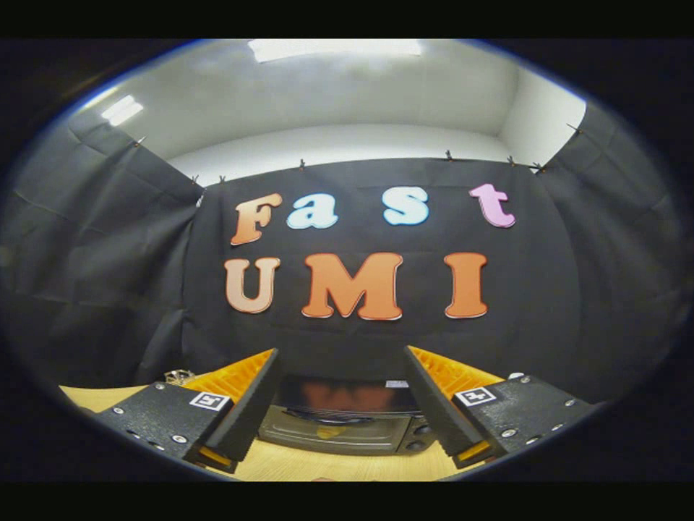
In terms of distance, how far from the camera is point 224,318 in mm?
1019

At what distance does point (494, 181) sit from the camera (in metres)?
0.93

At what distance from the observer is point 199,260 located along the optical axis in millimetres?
1125

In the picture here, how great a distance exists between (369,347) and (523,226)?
899mm

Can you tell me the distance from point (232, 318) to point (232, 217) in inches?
23.87

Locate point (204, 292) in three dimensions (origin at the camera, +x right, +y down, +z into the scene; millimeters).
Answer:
(-750, 187, 1075)

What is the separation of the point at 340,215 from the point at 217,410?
995 mm

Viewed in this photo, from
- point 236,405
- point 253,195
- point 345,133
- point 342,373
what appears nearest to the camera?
point 236,405

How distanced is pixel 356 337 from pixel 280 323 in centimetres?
32.8

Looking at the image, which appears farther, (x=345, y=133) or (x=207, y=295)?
(x=345, y=133)

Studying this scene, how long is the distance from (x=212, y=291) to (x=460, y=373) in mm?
1232

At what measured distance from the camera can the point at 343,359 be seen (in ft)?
2.74

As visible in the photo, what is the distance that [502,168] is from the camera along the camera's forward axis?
937mm

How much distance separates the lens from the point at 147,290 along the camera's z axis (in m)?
0.92

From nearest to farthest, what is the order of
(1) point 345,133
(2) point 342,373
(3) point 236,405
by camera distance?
(3) point 236,405, (2) point 342,373, (1) point 345,133

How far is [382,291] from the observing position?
0.88m

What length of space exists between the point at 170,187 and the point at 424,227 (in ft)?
4.48

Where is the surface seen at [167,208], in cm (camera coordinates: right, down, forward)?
(-101.3, -35.2, 103.2)

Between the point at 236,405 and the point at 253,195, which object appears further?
the point at 253,195

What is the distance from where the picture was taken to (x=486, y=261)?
83.7 cm

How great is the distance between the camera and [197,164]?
2.20 metres

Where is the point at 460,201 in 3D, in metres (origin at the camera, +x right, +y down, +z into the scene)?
(0.499, -0.300, 0.927)
